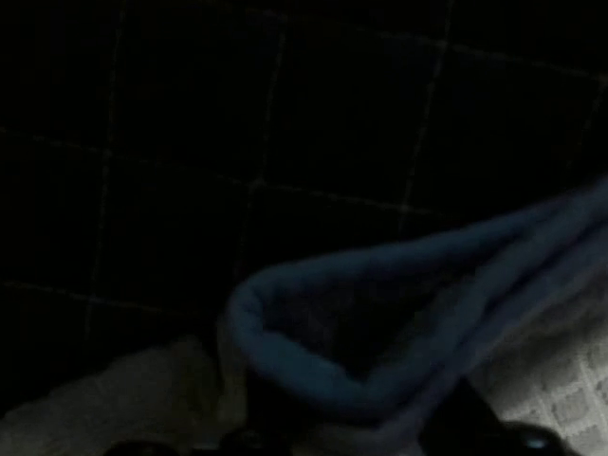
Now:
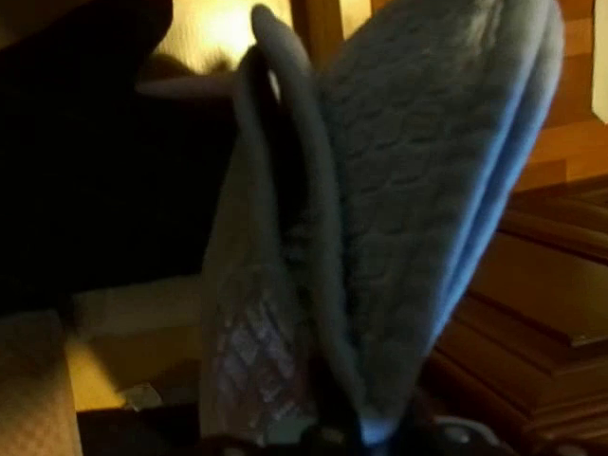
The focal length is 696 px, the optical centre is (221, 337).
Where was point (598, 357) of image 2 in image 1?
out of view
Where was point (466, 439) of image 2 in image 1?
on the gripper
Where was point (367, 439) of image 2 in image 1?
on the gripper
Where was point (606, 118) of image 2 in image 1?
out of view
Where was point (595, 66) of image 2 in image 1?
out of view
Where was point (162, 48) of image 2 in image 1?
out of view
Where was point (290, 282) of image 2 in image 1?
moved
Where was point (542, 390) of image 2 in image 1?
out of view
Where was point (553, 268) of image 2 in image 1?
out of view
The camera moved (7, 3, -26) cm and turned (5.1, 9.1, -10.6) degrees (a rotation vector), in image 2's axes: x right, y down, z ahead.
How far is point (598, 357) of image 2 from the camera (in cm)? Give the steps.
In image 1: out of view, so can't triangulate
Estimated depth ≈ 47.8 cm
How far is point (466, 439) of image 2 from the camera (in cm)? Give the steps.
In image 1: it moves with the camera, so can't triangulate
Estimated depth ≈ 12.8 cm
